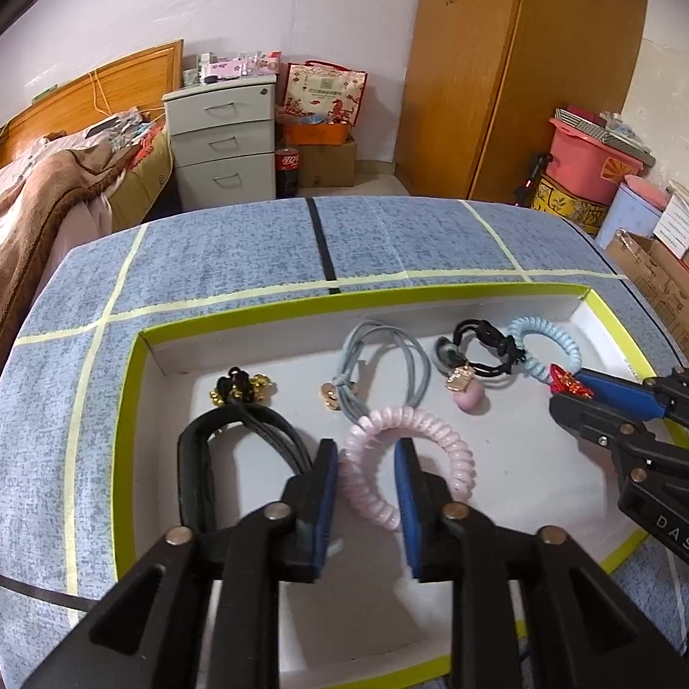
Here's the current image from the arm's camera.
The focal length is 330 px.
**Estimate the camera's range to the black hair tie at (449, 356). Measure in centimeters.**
15.5

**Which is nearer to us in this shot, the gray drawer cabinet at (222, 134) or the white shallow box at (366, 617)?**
white shallow box

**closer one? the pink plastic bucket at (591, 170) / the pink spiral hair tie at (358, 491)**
pink spiral hair tie

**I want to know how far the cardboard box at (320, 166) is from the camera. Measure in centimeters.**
126.7

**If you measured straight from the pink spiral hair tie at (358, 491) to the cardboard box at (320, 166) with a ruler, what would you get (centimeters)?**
149.9

